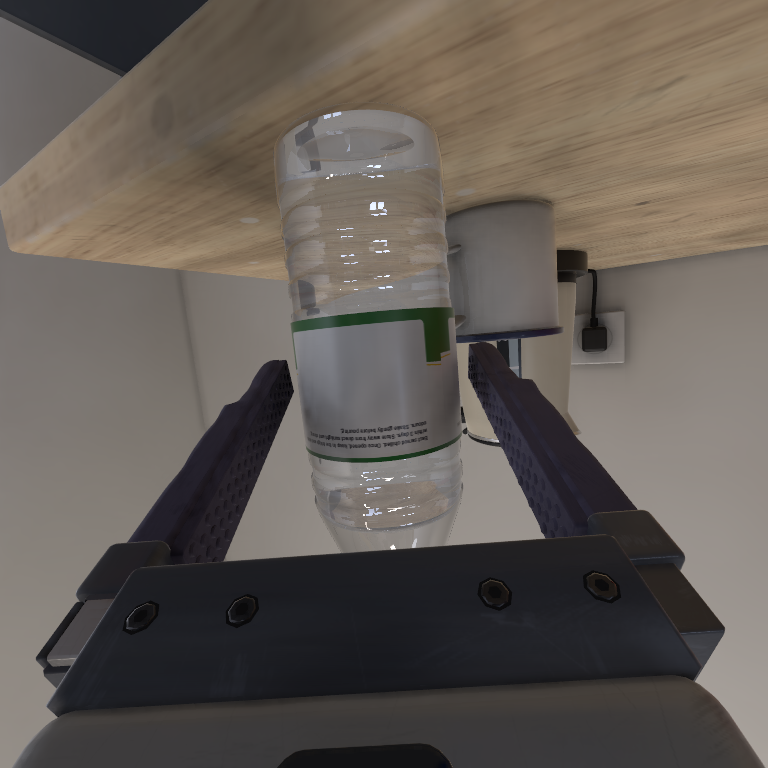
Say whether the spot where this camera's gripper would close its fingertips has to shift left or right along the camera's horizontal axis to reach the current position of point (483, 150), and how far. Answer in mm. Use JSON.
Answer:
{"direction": "right", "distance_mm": 43}

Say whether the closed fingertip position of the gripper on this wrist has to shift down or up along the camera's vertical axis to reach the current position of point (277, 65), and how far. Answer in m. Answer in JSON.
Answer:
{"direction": "up", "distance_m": 0.083}

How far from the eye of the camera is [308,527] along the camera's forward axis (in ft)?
3.437

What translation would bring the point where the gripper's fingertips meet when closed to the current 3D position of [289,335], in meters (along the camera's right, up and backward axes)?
(-0.246, 0.120, -0.797)

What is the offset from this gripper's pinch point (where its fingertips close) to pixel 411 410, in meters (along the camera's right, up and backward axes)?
(0.012, -0.016, 0.046)

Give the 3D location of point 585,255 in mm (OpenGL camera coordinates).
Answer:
(221, 141, -403)

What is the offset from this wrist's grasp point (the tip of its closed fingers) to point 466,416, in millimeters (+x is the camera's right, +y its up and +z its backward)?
(110, -50, -312)

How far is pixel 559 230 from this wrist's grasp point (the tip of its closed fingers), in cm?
23.0

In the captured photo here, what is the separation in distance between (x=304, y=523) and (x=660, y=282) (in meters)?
0.986

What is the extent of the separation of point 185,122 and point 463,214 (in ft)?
0.486

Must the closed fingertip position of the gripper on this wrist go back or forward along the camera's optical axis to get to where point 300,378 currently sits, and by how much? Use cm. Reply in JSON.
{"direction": "back", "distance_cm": 3.3}

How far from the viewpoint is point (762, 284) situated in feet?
1.654

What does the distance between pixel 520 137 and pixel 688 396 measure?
0.603m

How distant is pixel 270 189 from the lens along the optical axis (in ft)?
0.554

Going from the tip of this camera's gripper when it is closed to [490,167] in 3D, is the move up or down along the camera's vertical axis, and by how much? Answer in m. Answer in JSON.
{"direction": "up", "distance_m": 0.091}

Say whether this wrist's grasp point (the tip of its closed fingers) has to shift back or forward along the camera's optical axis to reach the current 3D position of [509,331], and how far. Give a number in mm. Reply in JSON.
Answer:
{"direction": "forward", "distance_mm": 51}

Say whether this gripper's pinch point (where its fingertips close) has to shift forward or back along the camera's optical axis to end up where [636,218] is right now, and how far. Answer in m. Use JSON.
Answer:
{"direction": "forward", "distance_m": 0.117}

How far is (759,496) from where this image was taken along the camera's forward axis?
542 mm

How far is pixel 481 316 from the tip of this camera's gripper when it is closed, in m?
0.089

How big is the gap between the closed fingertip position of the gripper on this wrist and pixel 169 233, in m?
0.157
